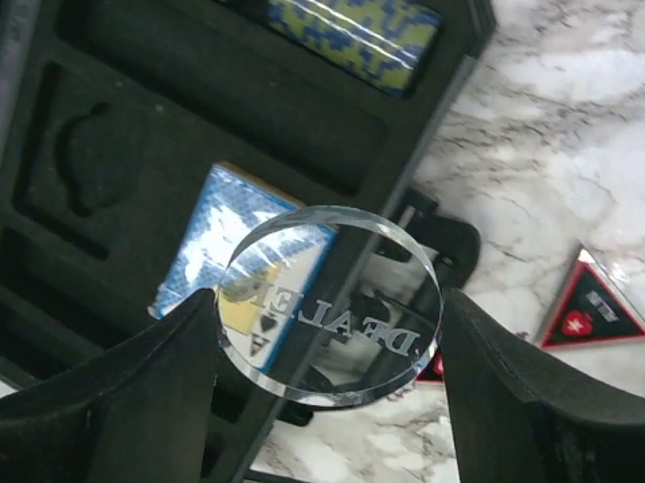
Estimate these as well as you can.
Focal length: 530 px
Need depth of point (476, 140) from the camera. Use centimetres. About 27.8 cm
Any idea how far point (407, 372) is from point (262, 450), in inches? About 10.4 in
